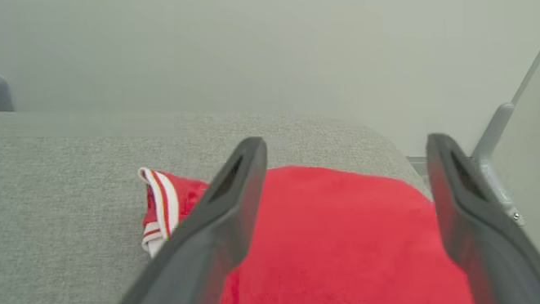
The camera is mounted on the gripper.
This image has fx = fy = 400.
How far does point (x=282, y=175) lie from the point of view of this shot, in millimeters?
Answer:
300
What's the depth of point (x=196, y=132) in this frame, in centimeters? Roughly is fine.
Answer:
40
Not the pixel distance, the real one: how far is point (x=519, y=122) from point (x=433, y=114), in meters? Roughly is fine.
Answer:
1.07
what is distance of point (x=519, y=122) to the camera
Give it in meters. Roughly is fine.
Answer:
1.61
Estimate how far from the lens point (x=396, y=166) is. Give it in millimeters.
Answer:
416
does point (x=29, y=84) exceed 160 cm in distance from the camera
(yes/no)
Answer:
No.
